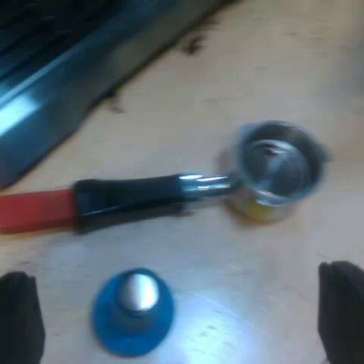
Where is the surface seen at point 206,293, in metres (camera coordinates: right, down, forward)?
(0.015, 0.072, 0.294)

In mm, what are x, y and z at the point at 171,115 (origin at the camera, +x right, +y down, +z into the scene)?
(-8, -50, 347)

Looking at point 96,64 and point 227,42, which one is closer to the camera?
point 96,64

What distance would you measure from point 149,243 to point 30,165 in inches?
3.84

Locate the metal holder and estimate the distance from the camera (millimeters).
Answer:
[157,196], 292 millimeters

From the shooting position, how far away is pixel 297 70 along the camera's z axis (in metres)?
0.376

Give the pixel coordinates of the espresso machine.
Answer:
[29, 83]

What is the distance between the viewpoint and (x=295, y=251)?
0.312 m

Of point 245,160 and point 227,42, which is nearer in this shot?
point 245,160

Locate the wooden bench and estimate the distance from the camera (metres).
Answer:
(233,68), 0.371 metres

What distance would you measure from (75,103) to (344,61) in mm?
222

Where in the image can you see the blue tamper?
[132,310]

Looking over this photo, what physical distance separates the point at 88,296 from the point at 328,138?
209mm

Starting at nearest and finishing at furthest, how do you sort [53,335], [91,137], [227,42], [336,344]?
1. [336,344]
2. [53,335]
3. [91,137]
4. [227,42]

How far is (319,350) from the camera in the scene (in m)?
0.287

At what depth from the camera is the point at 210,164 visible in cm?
33.3

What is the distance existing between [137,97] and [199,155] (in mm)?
67

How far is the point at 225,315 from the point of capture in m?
0.290

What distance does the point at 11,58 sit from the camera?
283 mm

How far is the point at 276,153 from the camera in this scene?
12.35 inches

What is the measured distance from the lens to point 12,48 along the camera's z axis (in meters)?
0.286
